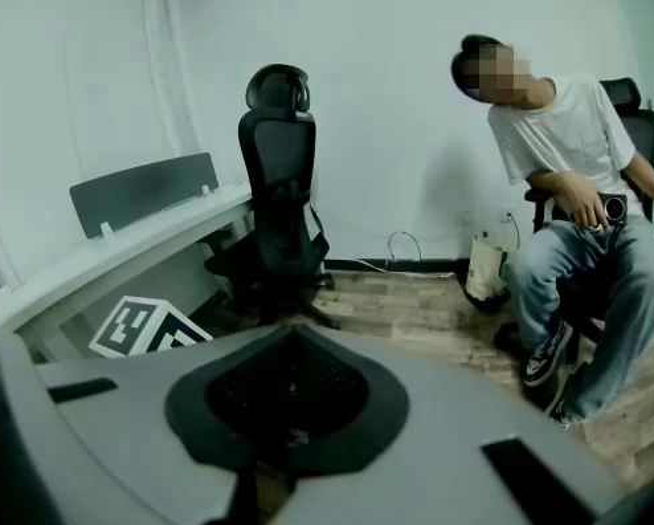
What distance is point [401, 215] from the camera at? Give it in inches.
The depth is 44.1 in.

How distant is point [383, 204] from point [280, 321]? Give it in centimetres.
About 89.3 cm, straight-line.

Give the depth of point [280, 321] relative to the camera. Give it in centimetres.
It's 113.6 cm away.

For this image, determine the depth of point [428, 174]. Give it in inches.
37.7 in from the camera.

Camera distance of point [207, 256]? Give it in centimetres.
About 120.2 cm from the camera.

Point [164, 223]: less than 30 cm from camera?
No

